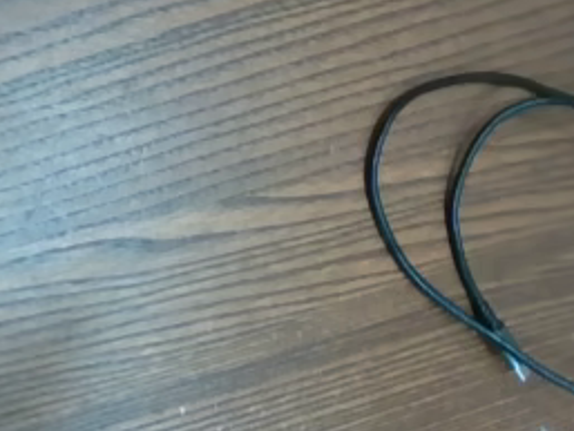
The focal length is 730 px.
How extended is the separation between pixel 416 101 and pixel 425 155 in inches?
1.08

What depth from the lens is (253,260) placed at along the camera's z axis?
332mm

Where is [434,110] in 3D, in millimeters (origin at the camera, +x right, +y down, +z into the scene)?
(73, -53, 383)

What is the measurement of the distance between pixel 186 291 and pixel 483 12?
8.66 inches

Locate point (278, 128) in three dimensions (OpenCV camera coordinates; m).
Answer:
(-0.005, -0.040, 0.341)

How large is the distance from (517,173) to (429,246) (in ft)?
0.226

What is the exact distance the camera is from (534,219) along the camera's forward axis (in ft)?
1.342

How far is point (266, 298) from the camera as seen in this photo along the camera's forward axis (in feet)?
1.095

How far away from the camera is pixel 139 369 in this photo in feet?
0.998

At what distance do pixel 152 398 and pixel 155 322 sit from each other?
0.106 ft

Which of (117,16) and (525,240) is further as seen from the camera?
(525,240)

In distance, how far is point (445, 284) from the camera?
0.381m

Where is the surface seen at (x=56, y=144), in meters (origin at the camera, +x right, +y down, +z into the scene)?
(-0.096, -0.030, 0.293)

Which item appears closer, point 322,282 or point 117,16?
point 117,16

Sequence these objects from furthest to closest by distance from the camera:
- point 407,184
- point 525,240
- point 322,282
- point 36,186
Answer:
point 525,240
point 407,184
point 322,282
point 36,186

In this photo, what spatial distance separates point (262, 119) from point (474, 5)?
0.462ft

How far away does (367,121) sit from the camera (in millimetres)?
364

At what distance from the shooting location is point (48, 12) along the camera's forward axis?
0.294m

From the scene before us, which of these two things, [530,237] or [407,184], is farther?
[530,237]

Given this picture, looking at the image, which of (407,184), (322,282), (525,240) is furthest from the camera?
(525,240)

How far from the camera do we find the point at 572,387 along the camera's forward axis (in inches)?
15.97

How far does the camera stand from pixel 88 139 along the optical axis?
0.299 meters

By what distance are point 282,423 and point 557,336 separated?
0.168 metres
